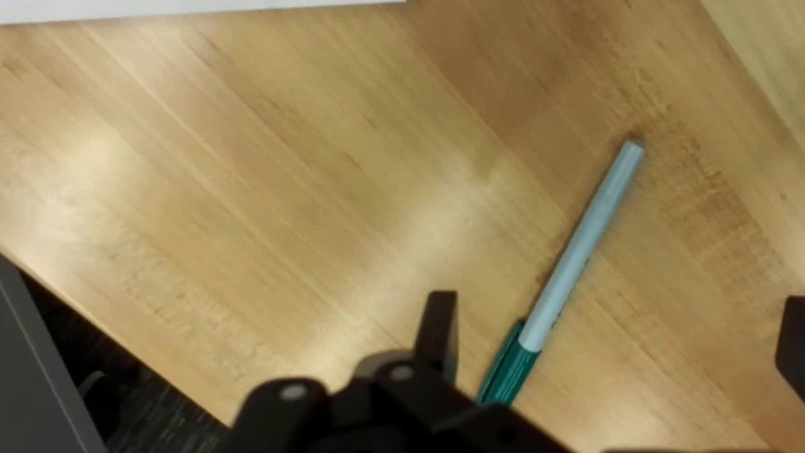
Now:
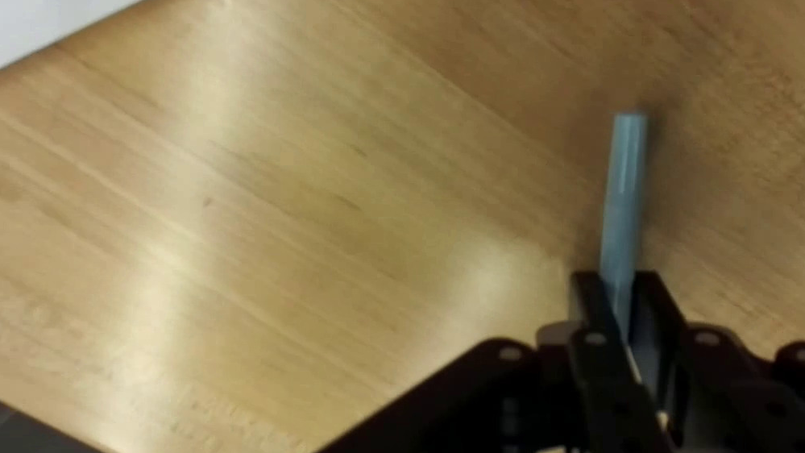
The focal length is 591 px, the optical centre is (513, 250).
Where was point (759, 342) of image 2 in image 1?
[639, 335]
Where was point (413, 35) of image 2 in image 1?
[435, 48]
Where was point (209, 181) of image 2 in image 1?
[245, 118]
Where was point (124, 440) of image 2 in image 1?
[109, 313]
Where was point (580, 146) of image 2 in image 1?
[540, 159]
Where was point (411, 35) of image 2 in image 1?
[433, 47]
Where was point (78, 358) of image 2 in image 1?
[89, 235]
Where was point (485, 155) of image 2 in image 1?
[468, 149]
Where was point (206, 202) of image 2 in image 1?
[237, 134]
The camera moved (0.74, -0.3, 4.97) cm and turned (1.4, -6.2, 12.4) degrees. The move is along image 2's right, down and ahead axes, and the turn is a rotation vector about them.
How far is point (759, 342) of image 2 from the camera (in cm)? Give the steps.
Match in image 1: (639, 335)
Lens distortion: small
Without the rotation = (639, 335) rotated by (-1.4, 6.2, -12.4) degrees = (725, 315)
Shift in x = 725 − 759 = -34 px
Pixels from centre = 725 − 513 = 212 px
Depth = (focal length × move right − pixels from centre × move ahead) ÷ shift = (591 × 0.74 − 212 × 4.97) ÷ (-34) = (437.34 − 1053.64) ÷ (-34) = -616.3 ÷ (-34) = 18.1 cm
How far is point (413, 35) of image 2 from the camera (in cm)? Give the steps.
Match in image 1: (435, 48)
Lens distortion: small
Without the rotation = (435, 48) rotated by (-1.4, 6.2, -12.4) degrees = (460, 80)
Shift in x = 460 − 413 = 47 px
Pixels from centre = 460 − 513 = -53 px
Depth = (focal length × move right − pixels from centre × move ahead) ÷ shift = (591 × 0.74 − (-53) × 4.97) ÷ 47 = (437.34 − (-263.41)) ÷ 47 = 700.75 ÷ 47 = 14.9 cm
